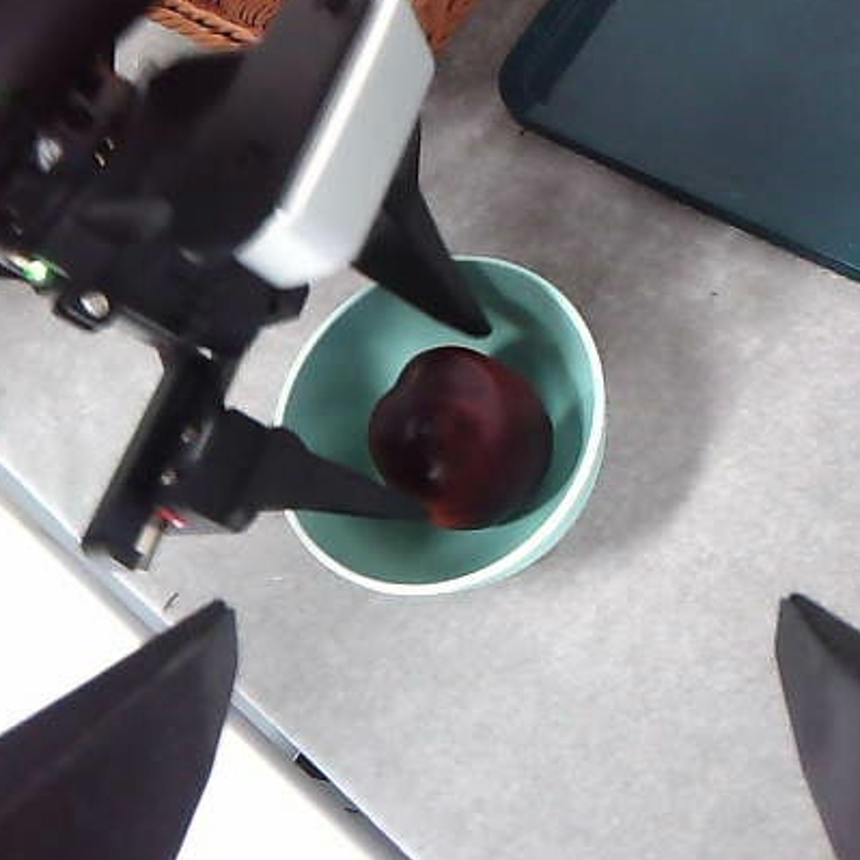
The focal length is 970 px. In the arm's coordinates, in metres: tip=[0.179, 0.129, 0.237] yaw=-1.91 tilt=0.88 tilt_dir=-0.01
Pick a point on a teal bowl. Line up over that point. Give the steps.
Teal bowl: pixel (352, 361)
Going straight down, the gripper lands at: (751, 769)
Gap right in the image: about -0.121 m
Gap up in the image: about 0.135 m
Image right, in the arm's axes = (cos(yaw), sin(yaw)) = (cos(-1.91), sin(-1.91)) = (-0.333, -0.943)
Image up, in the arm's axes = (-sin(yaw), cos(yaw)) = (0.943, -0.333)
Move = gap right * image right + gap up * image up = -0.121 * (-0.333, -0.943) + 0.135 * (0.943, -0.333) = (0.168, 0.069) m
New position = tip + move = (0.179, 0.129) + (0.168, 0.069) = (0.347, 0.198) m
Distance to move = sqrt(0.168^2 + 0.069^2) = 0.182 m
Lined up to begin with (within 0.02 m)? 0.182 >= 0.02, so no
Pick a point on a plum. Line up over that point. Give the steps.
Plum: pixel (462, 425)
Going straight down, the gripper lands at: (751, 769)
Gap right in the image: about -0.070 m
Gap up in the image: about 0.096 m
Image right, in the arm's axes = (cos(yaw), sin(yaw)) = (cos(-1.91), sin(-1.91)) = (-0.333, -0.943)
Image up, in the arm's axes = (-sin(yaw), cos(yaw)) = (0.943, -0.333)
Move = gap right * image right + gap up * image up = -0.070 * (-0.333, -0.943) + 0.096 * (0.943, -0.333) = (0.114, 0.034) m
New position = tip + move = (0.179, 0.129) + (0.114, 0.034) = (0.293, 0.163) m
Distance to move = sqrt(0.114^2 + 0.034^2) = 0.119 m
Lined up to begin with (within 0.02 m)? 0.119 >= 0.02, so no
